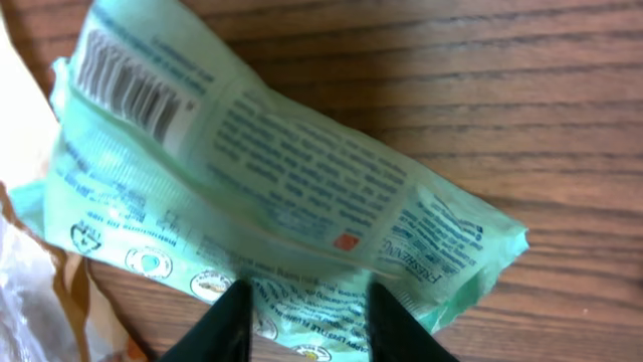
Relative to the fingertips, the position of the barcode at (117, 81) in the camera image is higher.
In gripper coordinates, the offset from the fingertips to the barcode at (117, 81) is 4.6 cm left, 6.1 cm up and 0.4 cm forward.
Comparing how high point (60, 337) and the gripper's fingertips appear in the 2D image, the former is lower.
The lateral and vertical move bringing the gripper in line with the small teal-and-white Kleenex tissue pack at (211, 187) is 2.6 cm left and 3.6 cm up.
